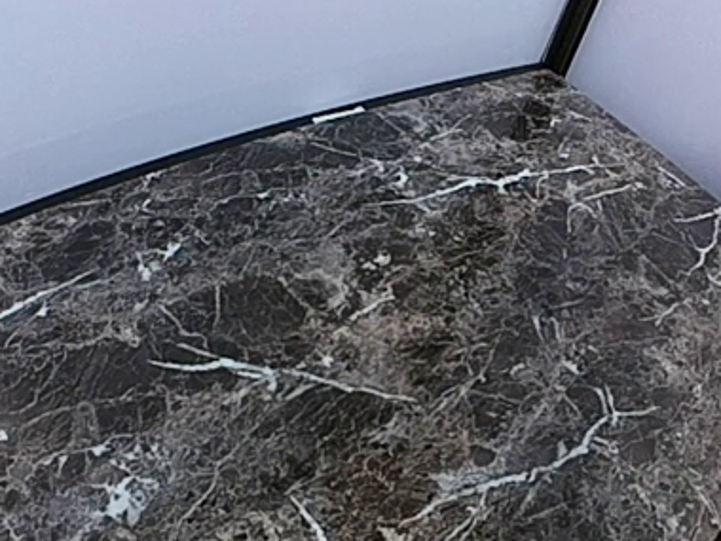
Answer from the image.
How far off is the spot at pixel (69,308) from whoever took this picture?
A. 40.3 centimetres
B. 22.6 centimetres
A
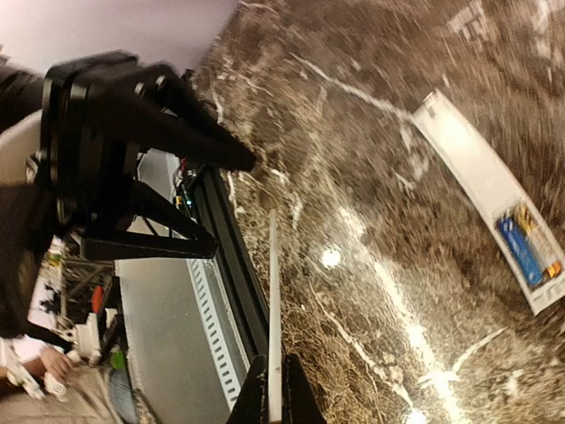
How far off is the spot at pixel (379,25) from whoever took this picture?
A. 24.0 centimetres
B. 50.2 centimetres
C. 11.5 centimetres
A
